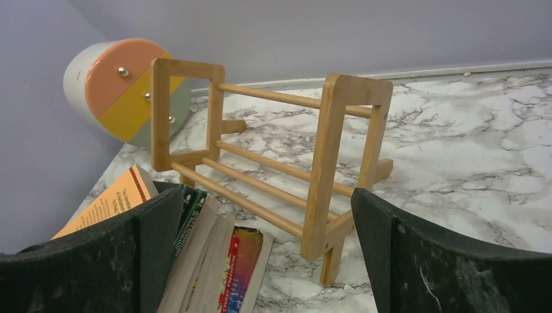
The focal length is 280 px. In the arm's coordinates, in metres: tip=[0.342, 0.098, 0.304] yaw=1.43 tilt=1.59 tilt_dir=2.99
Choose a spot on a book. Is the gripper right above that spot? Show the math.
Book: pixel (133, 189)
Where the gripper would land: (360, 311)
Offset right in the image: about -0.203 m
Offset up in the image: about 0.104 m
Image right, in the arm's axes = (cos(yaw), sin(yaw)) = (cos(1.43), sin(1.43)) = (0.140, 0.990)
Image up, in the arm's axes = (-sin(yaw), cos(yaw)) = (-0.990, 0.140)
Move = offset right * image right + offset up * image up = -0.203 * (0.140, 0.990) + 0.104 * (-0.990, 0.140) = (-0.131, -0.186) m
New position = tip + move = (0.342, 0.098) + (-0.131, -0.186) = (0.211, -0.088) m
Length of the move = sqrt((-0.131)^2 + (-0.186)^2) = 0.228 m
Lined up (within 0.02 m)? 0.228 >= 0.02, so no
